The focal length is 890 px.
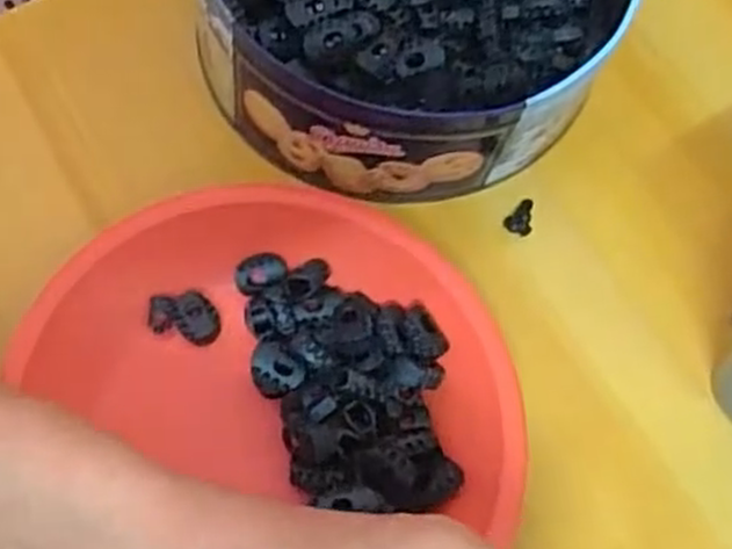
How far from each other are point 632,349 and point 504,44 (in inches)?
5.46

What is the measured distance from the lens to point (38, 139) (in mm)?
417

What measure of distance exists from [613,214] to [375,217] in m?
0.109

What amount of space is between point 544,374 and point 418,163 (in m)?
0.104

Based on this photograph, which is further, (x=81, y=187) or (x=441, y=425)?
(x=81, y=187)

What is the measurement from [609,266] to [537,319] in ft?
0.128

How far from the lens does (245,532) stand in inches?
9.22

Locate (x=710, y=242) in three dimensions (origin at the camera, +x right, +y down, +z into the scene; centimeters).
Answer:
(14.6, -1.4, 40.8)

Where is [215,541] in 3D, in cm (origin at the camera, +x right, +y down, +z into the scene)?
(-4.0, 7.0, 23.2)

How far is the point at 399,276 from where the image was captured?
370mm

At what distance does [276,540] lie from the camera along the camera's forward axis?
0.764 feet

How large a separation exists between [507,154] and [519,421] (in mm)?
109

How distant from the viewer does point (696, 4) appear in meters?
0.453

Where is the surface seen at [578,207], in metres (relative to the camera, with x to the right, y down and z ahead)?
(0.090, -0.030, 0.403)

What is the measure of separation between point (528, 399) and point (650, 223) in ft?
0.312

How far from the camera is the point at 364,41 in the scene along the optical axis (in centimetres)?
36.4

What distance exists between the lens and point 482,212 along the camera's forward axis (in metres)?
0.404

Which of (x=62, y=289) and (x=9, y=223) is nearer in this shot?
(x=62, y=289)

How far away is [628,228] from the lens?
0.404m

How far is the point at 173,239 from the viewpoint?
36.6cm
